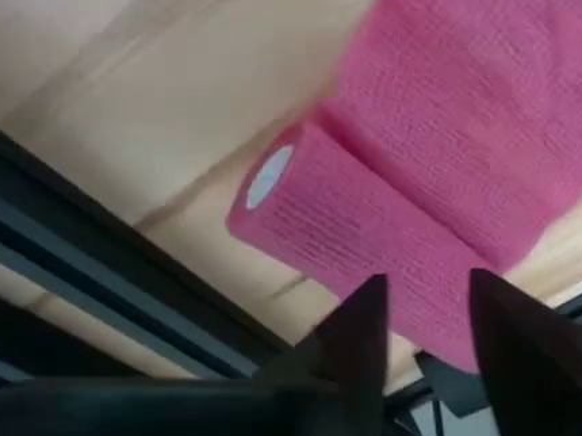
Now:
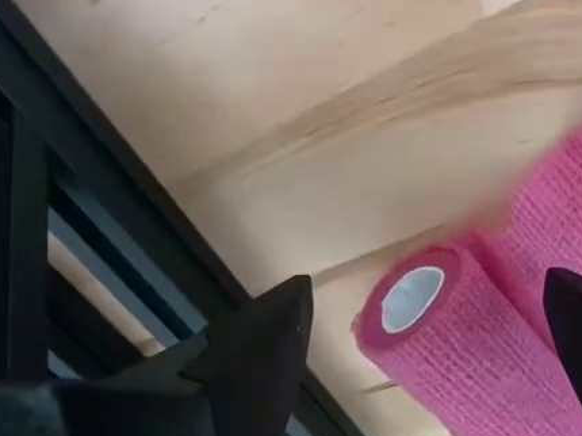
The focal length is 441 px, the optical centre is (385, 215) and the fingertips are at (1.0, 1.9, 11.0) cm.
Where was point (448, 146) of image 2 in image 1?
[274, 25]
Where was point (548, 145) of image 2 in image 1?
[366, 7]
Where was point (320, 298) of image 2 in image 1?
[196, 206]
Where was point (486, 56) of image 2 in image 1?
out of view
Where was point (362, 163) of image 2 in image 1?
[194, 58]
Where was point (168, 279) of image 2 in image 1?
[43, 228]
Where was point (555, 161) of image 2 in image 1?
[376, 23]
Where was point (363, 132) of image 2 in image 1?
[185, 25]
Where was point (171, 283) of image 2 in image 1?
[48, 232]
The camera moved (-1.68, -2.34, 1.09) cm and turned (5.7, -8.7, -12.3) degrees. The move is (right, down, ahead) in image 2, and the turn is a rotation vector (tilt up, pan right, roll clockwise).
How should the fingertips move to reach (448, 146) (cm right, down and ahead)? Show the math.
Same point in image 1: (274, 25)
Lens distortion: small
Corrected for the turn = (274, 25) rotated by (-5.7, 8.7, 12.3) degrees = (381, 67)
Parallax in y = 67 - 146 = -79 px
Pixels from centre = 67 - 215 = -148 px
Depth = (focal length * move down - pixels from centre * move ahead) / parallax = (441 * (-2.34) - (-148) * 1.09) / (-79) = (-1031.94 - (-161.32)) / (-79) = -870.62 / (-79) = 11.0 cm
Right of the camera = (x - centre x) * depth / focal length = (448 - 385) * 11.0 / 441 = 1.6 cm
Down from the camera = (y - centre y) * depth / focal length = (146 - 215) * 11.0 / 441 = -1.7 cm
From the fingertips = (right, down, depth) - fingertips = (1.6, -1.7, 11.0) - (1.0, 1.9, 11.0) = (0.6, -3.6, 0.0) cm
Between the fingers? no
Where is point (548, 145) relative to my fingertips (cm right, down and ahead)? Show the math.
Same point in image 1: (366, 7)
Lens distortion: small
Corrected for the turn = (366, 7) rotated by (-5.7, 8.7, 12.3) degrees = (471, 64)
Parallax in y = 64 - 145 = -81 px
Pixels from centre = 64 - 215 = -151 px
Depth = (focal length * move down - pixels from centre * move ahead) / parallax = (441 * (-2.34) - (-151) * 1.09) / (-81) = (-1031.94 - (-164.59)) / (-81) = -867.35 / (-81) = 10.7 cm
Right of the camera = (x - centre x) * depth / focal length = (548 - 385) * 10.7 / 441 = 4.0 cm
Down from the camera = (y - centre y) * depth / focal length = (145 - 215) * 10.7 / 441 = -1.7 cm
From the fingertips = (right, down, depth) - fingertips = (4.0, -1.7, 10.7) - (1.0, 1.9, 11.0) = (3.0, -3.6, -0.3) cm
Between the fingers? no
